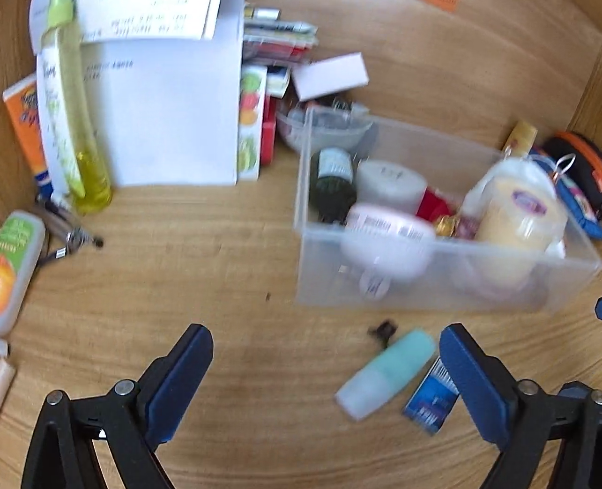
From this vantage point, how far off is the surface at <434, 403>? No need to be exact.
14 centimeters
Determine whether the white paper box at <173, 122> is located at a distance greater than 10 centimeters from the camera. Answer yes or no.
yes
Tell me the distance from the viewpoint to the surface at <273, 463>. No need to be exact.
12 centimeters
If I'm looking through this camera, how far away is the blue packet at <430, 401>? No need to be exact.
14 centimeters
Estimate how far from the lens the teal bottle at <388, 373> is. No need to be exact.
14 centimeters
